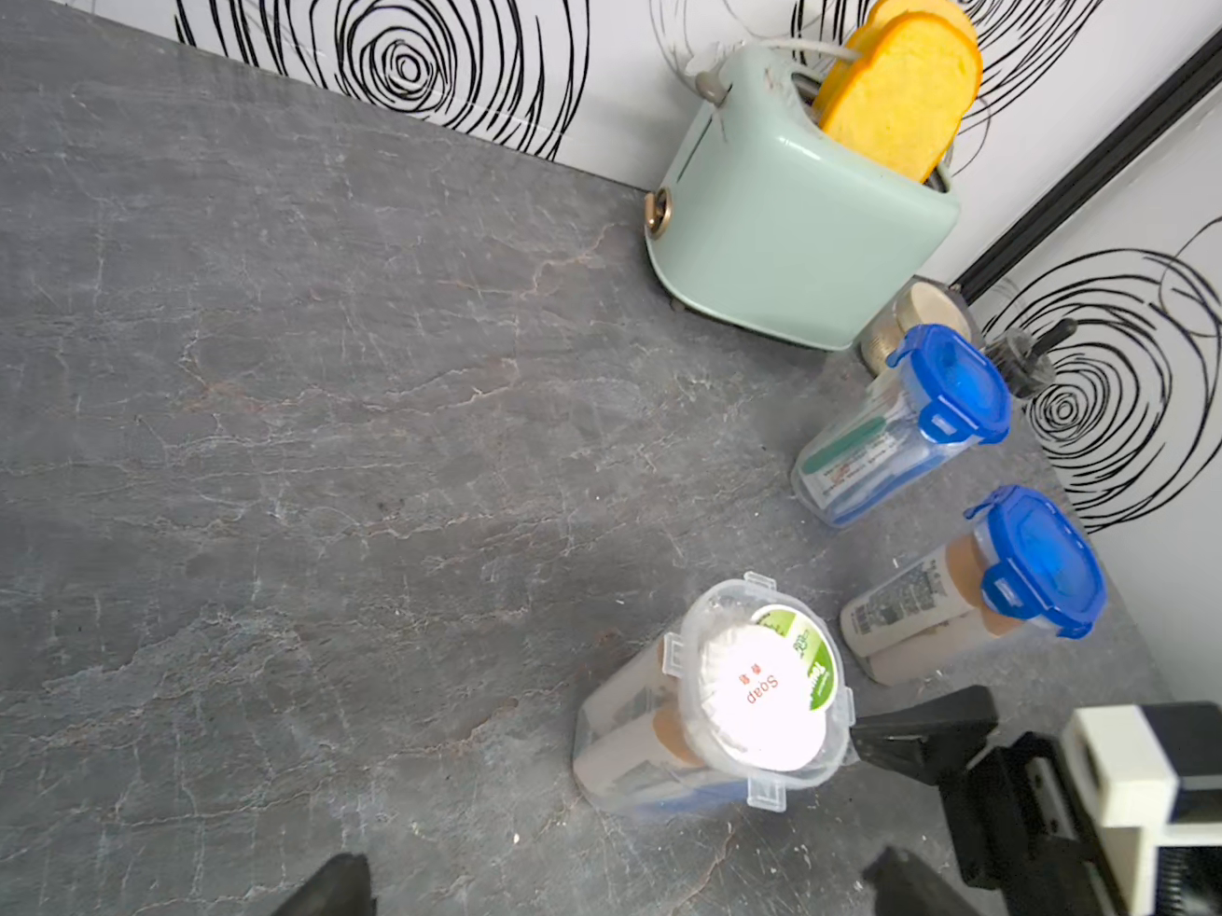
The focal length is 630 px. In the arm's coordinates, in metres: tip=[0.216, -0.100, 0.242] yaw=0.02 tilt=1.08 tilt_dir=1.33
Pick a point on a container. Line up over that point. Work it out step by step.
Container: pixel (1013, 578)
Going straight down, the gripper lands at: (385, 914)
Error right in the image ≈ 0.292 m
Error up in the image ≈ 0.152 m
Image right, in the arm's axes = (cos(yaw), sin(yaw)) = (cos(0.02), sin(0.02)) = (1.000, 0.020)
Image up, in the arm's axes = (-sin(yaw), cos(yaw)) = (-0.020, 1.000)
Move = error right × image right + error up × image up = 0.292 × (1.000, 0.020) + 0.152 × (-0.020, 1.000) = (0.289, 0.158) m
Target = tip + move = (0.216, -0.100) + (0.289, 0.158) = (0.505, 0.058) m
Length of the move = √(0.289² + 0.158²) = 0.329 m
Lined up to begin with (within 0.02 m)? 0.329 ≥ 0.02, so no
